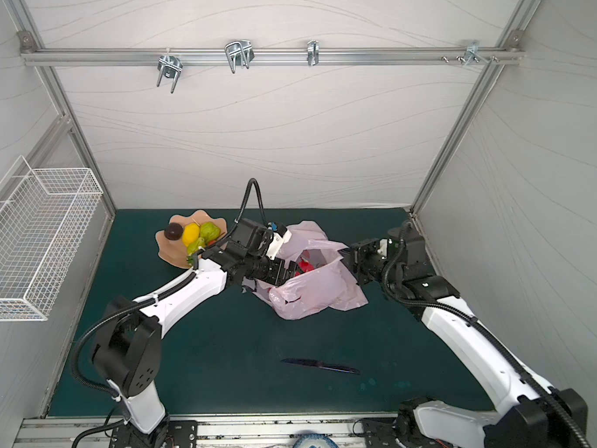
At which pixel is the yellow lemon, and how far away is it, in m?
(191, 231), 1.106 m
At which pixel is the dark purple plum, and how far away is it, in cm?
(172, 231), 107.8 cm
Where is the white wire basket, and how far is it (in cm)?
(47, 213), 78.6 cm
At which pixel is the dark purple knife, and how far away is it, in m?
(303, 362), 0.872 m
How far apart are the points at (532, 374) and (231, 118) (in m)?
0.886
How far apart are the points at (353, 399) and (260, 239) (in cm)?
47.8
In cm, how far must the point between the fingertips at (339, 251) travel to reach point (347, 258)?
7.6
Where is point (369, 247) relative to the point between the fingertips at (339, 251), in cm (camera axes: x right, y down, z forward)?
4.1, -1.2, -9.6
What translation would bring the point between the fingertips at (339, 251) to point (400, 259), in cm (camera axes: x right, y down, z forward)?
6.1, 0.8, -20.5
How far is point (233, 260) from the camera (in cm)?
63.9
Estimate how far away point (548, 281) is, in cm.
72.9
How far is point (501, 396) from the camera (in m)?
0.436
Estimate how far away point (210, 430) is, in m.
0.772
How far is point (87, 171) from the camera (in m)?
0.766
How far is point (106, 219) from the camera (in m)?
1.248
